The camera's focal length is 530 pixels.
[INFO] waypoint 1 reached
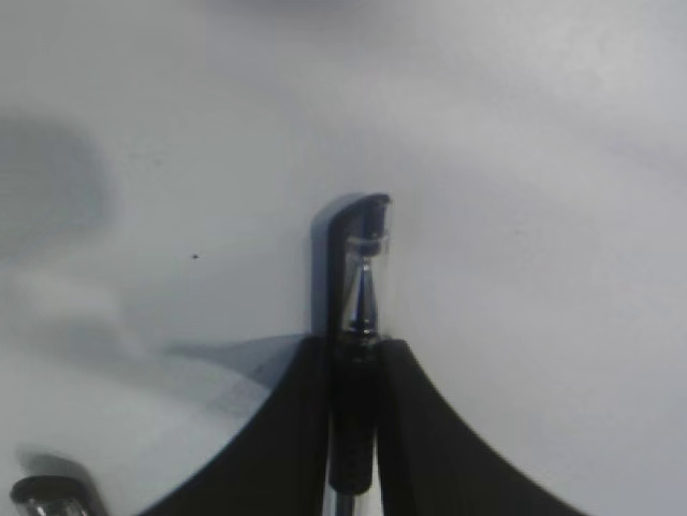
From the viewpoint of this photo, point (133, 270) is 10.8 centimetres away.
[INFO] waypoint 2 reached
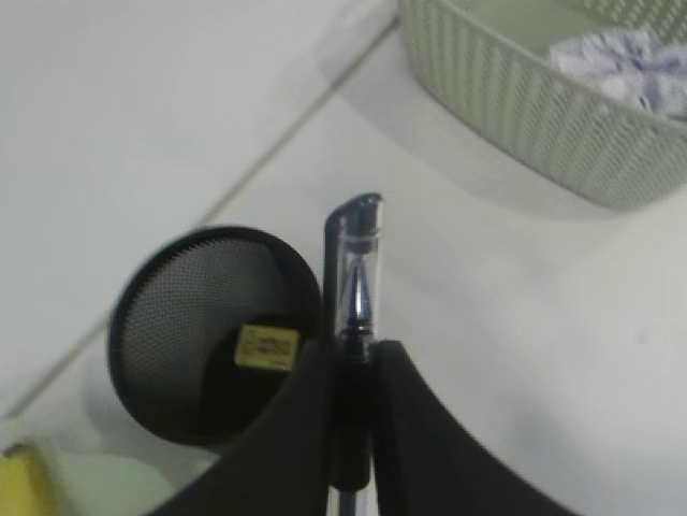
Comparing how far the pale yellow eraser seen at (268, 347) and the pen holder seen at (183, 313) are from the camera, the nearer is the pen holder.
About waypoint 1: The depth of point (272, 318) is 11.3 centimetres.
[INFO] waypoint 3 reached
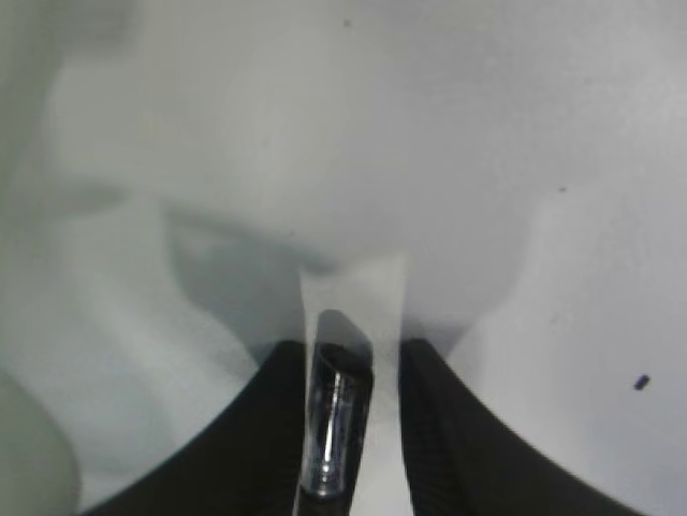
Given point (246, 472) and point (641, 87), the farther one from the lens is point (641, 87).
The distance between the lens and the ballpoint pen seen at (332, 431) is 11.0 centimetres.
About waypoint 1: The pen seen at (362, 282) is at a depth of 10.8 centimetres.
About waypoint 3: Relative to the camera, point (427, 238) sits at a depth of 10.8 centimetres.
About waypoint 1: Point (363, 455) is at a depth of 11.5 centimetres.
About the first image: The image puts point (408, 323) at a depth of 11.6 centimetres.
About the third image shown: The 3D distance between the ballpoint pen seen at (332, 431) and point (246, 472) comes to 4.2 centimetres.
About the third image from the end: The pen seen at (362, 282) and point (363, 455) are 3.9 centimetres apart.
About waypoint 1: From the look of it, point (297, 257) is 11.0 centimetres from the camera.
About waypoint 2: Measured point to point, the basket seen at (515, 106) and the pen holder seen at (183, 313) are 20.2 centimetres apart.
